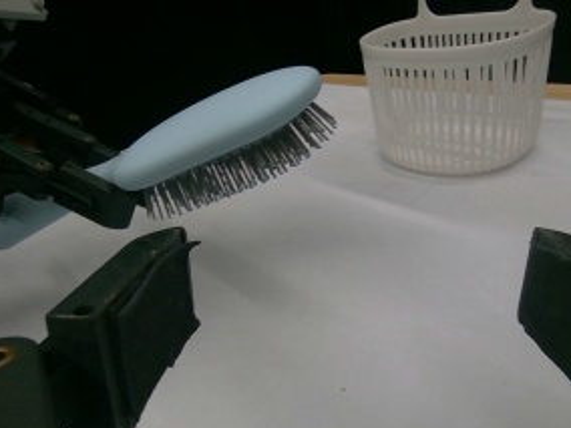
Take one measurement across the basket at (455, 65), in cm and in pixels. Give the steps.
True size ≈ 12.1 cm
Edges: (368, 87), (543, 87)
Size in the image = 543 - 368 = 175 px
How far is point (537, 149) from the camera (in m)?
0.33
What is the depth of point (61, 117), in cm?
25.7
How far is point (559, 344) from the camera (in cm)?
8.7
